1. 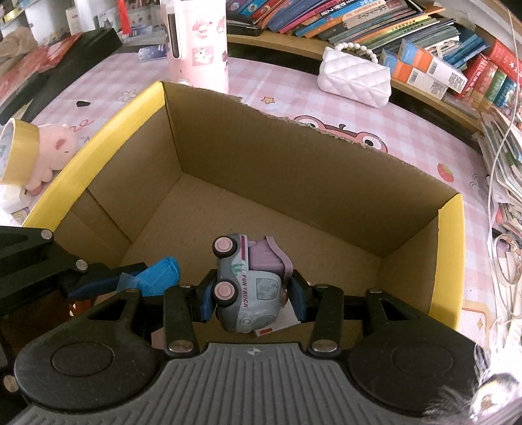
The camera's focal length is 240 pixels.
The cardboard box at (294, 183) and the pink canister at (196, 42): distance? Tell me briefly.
It's about 210 millimeters.
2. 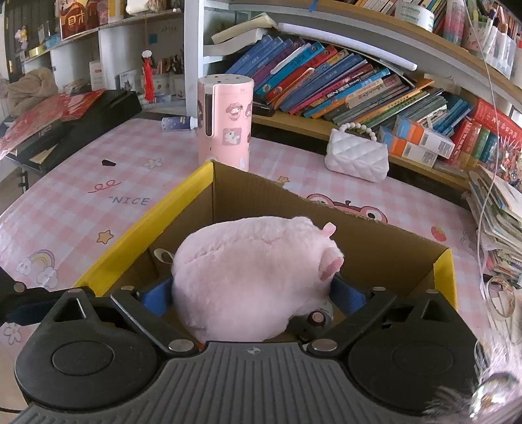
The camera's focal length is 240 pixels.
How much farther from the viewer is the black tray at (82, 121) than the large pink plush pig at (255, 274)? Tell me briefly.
by 380 millimeters
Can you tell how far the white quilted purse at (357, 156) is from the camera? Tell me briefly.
401 millimeters.
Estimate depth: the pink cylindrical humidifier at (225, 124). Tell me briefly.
Somewhere near 316 millimeters.
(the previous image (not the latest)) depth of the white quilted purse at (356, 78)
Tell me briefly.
Looks like 311 millimeters.
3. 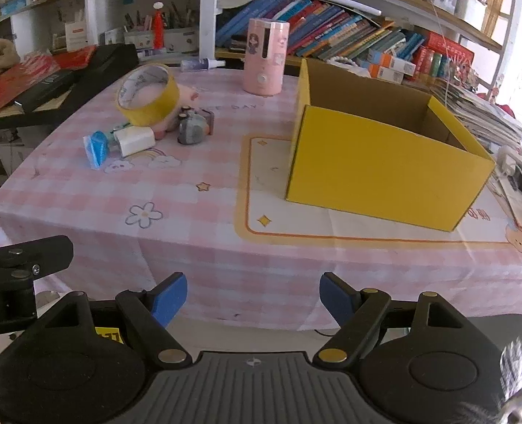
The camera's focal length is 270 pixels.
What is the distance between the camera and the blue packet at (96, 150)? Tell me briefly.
Approximately 301 millimeters.
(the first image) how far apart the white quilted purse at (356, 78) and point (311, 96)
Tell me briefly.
That's roughly 80 millimeters.
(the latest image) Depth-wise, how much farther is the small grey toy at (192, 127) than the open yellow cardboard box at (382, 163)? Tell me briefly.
My estimate is 93 millimeters.
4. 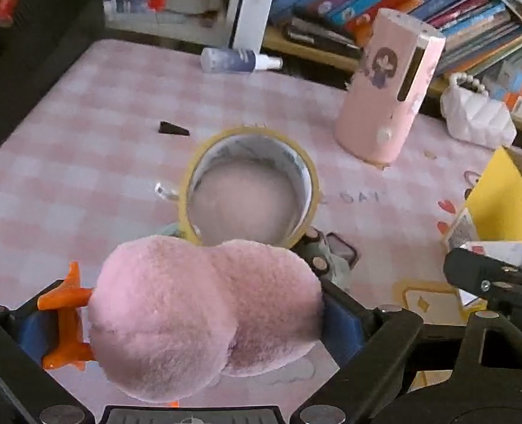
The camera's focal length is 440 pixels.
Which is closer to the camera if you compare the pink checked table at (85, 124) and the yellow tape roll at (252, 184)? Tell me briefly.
The yellow tape roll is closer to the camera.
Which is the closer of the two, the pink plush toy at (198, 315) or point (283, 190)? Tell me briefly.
The pink plush toy at (198, 315) is nearer.
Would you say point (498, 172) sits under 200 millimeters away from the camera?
No.
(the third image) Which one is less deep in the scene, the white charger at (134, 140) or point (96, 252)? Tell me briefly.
That's point (96, 252).
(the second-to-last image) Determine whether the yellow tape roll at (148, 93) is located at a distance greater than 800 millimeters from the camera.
No.
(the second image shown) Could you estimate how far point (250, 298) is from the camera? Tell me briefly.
101 millimeters.
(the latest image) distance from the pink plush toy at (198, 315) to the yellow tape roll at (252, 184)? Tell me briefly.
It comes to 185 millimeters.
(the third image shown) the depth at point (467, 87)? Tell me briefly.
The depth is 643 millimeters.
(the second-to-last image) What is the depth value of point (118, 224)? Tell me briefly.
Looks like 252 millimeters.
